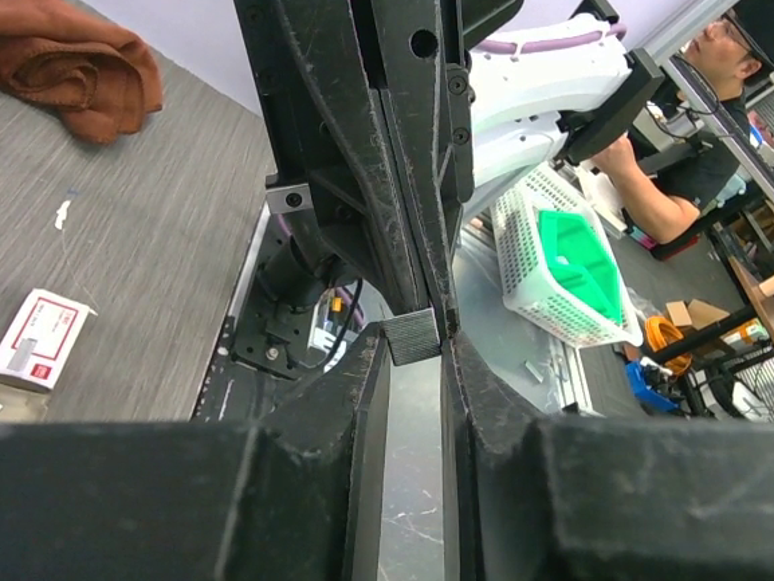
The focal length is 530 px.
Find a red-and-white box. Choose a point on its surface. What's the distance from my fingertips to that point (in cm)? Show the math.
Where the fingertips would meet: at (410, 334), depth ≈ 14.9 cm
Red-and-white box: at (32, 353), depth ≈ 34.9 cm
Ahead = object depth - fingertip depth = 34.9 - 14.9 = 20.0 cm
Right of the fingertips ≈ -25.6 cm
Down from the fingertips ≈ 3.6 cm
Distance = sqrt(ahead^2 + right^2 + down^2) = sqrt(20.0^2 + (-25.6)^2 + 3.6^2) = 32.7 cm
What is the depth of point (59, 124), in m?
0.470
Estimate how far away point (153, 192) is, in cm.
50.0
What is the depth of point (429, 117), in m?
0.142
